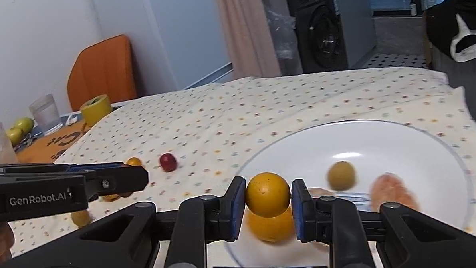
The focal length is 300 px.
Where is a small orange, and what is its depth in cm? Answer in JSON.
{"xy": [267, 189], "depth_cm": 13.0}
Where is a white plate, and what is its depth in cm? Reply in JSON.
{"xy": [378, 148], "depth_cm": 29.0}
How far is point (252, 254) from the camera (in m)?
0.211
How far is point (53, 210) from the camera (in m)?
0.116
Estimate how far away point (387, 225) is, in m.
0.081
